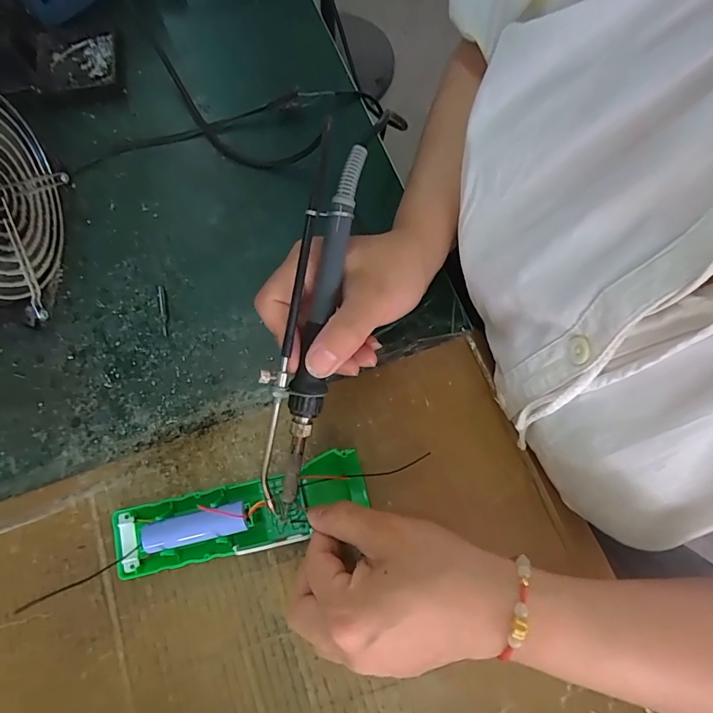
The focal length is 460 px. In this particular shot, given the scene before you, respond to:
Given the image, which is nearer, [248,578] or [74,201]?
[248,578]

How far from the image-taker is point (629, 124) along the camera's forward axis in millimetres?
190

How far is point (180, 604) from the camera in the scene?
0.275 metres

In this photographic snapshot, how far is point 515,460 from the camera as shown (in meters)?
0.308

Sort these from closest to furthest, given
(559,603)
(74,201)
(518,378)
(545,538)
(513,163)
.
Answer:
1. (559,603)
2. (513,163)
3. (518,378)
4. (545,538)
5. (74,201)

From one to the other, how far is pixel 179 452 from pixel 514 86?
11.15 inches

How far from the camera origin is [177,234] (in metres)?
0.355

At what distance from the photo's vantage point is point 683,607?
0.665 feet

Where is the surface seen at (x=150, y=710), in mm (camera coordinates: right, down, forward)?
(-123, 211, 258)

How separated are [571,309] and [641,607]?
0.131 m

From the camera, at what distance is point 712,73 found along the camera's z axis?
0.552ft

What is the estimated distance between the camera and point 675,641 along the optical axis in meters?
0.192

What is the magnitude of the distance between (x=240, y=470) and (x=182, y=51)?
370 mm

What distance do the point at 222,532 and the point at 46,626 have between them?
5.06 inches

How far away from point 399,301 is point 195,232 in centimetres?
19.6

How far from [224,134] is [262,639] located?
37.9 centimetres

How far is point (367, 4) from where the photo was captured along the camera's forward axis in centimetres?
97.5

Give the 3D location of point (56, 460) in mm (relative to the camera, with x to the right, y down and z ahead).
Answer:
(-209, 73, 301)

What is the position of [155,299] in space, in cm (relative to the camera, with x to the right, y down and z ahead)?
(-15.4, -4.3, 33.9)

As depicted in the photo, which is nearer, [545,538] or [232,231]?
[545,538]

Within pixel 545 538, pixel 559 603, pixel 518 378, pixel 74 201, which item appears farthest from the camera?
pixel 74 201

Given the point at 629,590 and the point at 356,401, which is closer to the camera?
the point at 629,590

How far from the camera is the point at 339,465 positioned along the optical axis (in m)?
0.296
